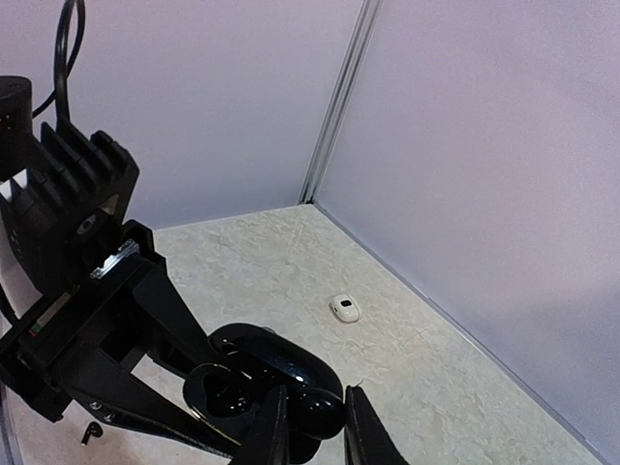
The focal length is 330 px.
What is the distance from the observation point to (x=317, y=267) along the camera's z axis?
63.5cm

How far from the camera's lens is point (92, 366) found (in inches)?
3.78

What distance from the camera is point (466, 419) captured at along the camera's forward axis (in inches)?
16.20

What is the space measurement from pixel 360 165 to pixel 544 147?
0.412m

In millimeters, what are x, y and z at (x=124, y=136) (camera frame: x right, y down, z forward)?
(-319, -163, 488)

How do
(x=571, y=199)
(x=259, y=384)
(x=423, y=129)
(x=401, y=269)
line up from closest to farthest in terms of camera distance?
1. (x=259, y=384)
2. (x=571, y=199)
3. (x=423, y=129)
4. (x=401, y=269)

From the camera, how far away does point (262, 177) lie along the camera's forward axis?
76.1 cm

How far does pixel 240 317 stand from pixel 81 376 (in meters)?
0.394

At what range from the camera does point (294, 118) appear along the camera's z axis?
2.353ft

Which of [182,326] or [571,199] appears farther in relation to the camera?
[571,199]

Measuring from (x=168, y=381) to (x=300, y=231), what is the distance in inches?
17.47

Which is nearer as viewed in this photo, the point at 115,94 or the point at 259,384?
the point at 259,384

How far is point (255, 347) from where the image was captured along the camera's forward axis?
110 mm

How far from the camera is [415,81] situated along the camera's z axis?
1.987ft

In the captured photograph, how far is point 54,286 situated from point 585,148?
0.625 meters

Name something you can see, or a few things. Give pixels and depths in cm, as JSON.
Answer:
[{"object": "corner post", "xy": [334, 107], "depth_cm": 75.7}]

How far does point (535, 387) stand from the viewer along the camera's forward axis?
1.635 feet

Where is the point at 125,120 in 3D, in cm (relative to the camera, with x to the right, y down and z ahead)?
(-31.1, -18.6, 47.3)
